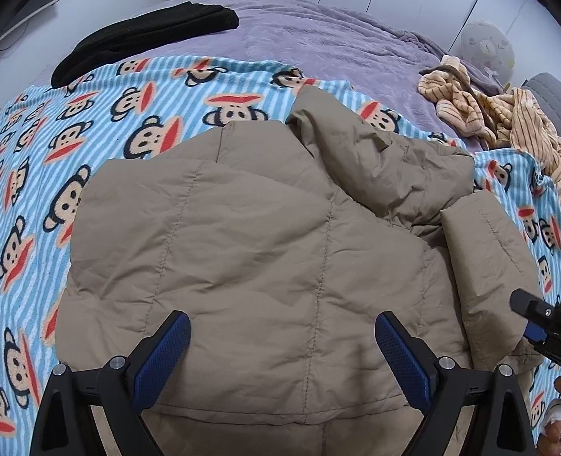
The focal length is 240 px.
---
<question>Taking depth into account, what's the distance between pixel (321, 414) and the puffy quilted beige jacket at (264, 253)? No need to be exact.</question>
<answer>109 millimeters</answer>
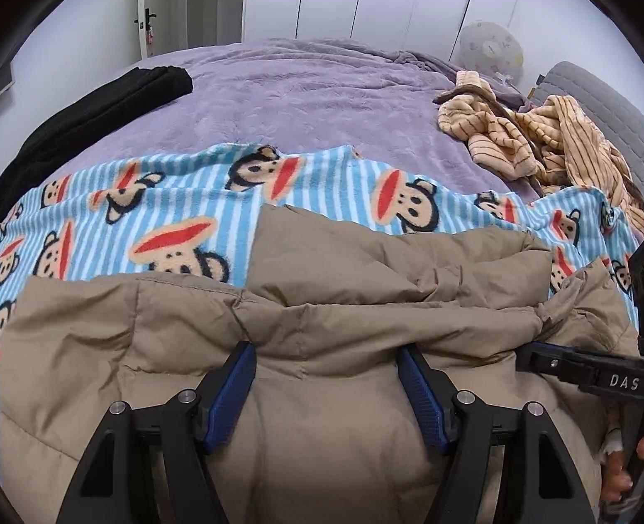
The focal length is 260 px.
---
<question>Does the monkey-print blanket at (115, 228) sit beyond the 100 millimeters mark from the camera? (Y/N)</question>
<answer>Y</answer>
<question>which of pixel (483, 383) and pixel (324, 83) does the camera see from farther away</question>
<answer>Pixel (324, 83)</answer>
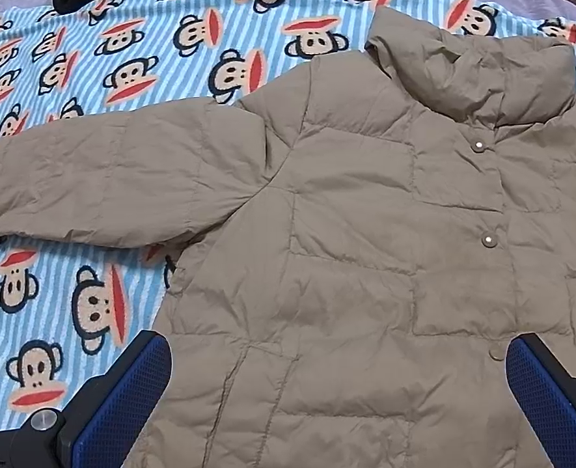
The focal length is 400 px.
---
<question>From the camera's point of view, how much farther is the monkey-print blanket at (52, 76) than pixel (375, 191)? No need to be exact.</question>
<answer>136 millimeters</answer>
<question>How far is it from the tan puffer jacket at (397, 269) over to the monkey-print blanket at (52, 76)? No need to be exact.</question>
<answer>532 millimeters</answer>
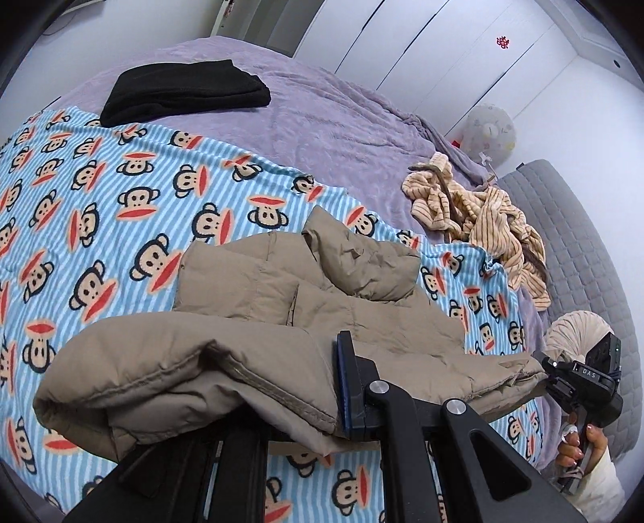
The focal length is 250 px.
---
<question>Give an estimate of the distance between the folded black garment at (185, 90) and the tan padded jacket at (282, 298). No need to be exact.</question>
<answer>564 millimeters</answer>
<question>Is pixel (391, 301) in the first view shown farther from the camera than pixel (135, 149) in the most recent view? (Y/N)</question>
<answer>N</answer>
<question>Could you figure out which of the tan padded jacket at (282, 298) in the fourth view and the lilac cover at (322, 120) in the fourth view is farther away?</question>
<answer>The lilac cover</answer>
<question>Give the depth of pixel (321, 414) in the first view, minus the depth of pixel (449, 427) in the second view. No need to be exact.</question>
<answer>52 millimeters</answer>
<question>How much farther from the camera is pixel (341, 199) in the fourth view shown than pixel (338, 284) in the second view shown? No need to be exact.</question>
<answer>431 millimeters</answer>
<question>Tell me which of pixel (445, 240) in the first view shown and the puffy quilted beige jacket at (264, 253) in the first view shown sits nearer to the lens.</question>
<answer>The puffy quilted beige jacket at (264, 253) in the first view shown</answer>
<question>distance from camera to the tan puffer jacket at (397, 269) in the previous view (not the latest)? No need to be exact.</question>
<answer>313 millimeters</answer>
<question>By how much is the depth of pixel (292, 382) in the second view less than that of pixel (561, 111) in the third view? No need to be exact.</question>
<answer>246 millimeters</answer>
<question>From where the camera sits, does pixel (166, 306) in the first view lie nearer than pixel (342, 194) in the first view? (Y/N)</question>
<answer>Y</answer>
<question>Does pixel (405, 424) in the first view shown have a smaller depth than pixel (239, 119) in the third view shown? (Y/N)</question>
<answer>Y</answer>
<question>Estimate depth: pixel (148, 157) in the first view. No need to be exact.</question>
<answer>215 millimeters</answer>
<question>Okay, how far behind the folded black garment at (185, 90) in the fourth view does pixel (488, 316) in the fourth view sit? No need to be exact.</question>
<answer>176 millimeters</answer>
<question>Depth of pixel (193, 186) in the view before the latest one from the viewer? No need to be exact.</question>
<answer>355 millimeters</answer>
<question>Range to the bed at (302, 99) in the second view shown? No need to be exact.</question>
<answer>374 millimeters</answer>
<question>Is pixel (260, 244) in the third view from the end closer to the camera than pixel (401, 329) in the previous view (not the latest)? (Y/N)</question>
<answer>Y</answer>
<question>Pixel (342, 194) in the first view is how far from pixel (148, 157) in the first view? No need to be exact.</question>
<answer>200 millimeters</answer>
